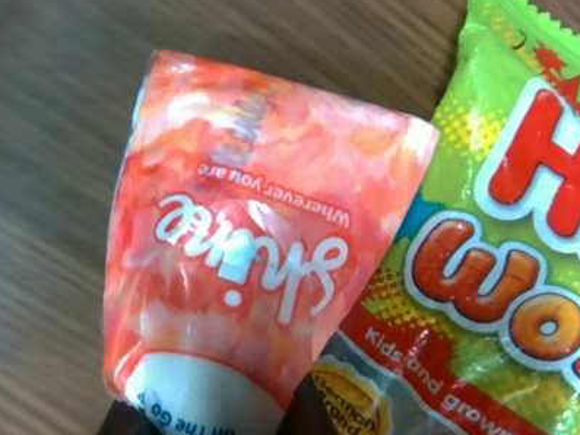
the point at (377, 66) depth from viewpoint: 12.0 centimetres.
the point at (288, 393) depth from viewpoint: 7.4 centimetres.
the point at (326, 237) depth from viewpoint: 8.1 centimetres.
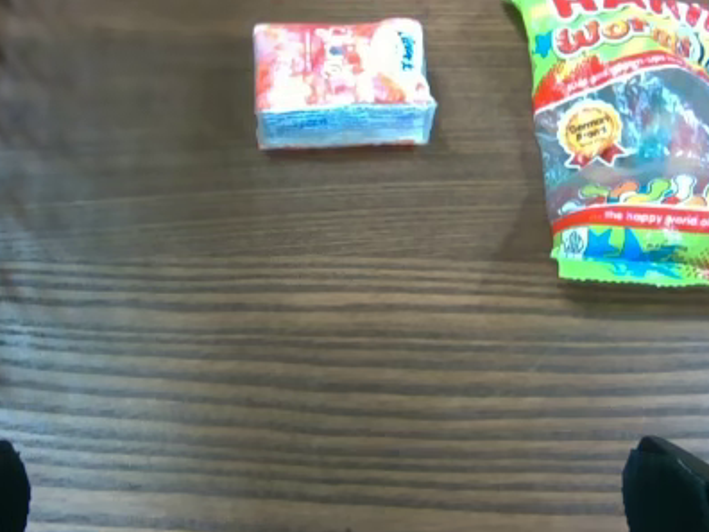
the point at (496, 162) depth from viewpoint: 26.2 centimetres.
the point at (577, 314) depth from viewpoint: 23.2 centimetres.
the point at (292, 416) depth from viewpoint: 20.7 centimetres.
